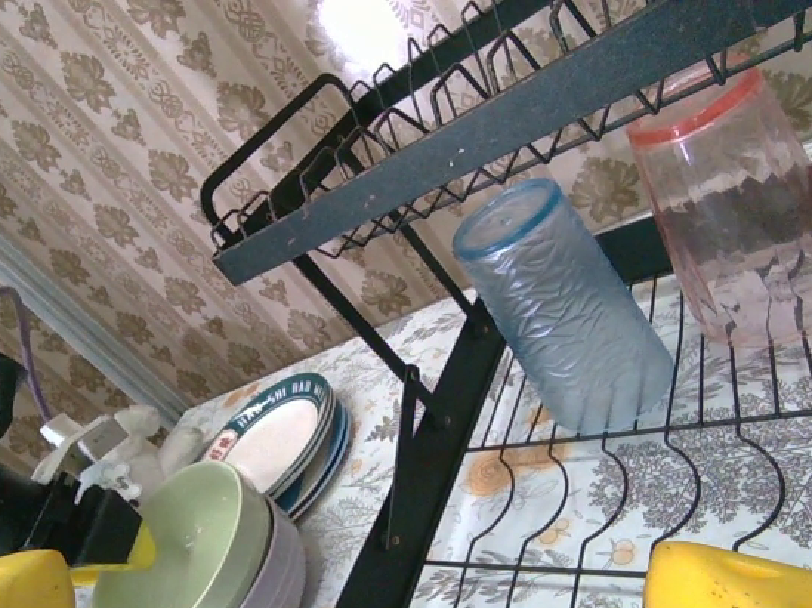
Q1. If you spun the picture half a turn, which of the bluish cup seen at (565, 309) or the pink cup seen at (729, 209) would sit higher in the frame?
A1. the bluish cup

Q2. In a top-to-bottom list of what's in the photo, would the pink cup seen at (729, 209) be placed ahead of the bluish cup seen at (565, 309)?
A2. yes

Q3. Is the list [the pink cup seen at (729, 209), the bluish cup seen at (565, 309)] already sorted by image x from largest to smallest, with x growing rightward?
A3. yes

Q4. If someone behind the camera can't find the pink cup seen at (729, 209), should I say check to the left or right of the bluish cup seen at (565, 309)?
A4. right

